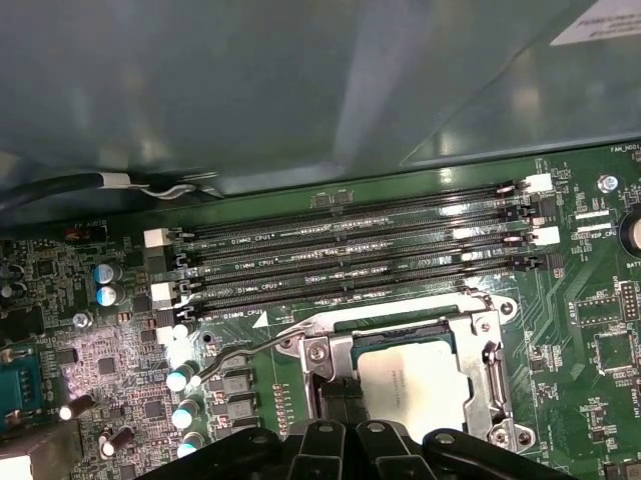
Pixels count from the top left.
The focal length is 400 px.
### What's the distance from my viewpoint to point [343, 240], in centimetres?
approx. 16.5 centimetres

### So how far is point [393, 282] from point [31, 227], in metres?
approx. 0.150 metres

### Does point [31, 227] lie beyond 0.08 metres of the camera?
yes

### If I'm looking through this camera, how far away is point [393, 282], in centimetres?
approx. 16.5 centimetres

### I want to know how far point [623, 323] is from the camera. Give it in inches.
approx. 6.7 inches

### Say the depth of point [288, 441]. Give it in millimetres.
approx. 106 millimetres

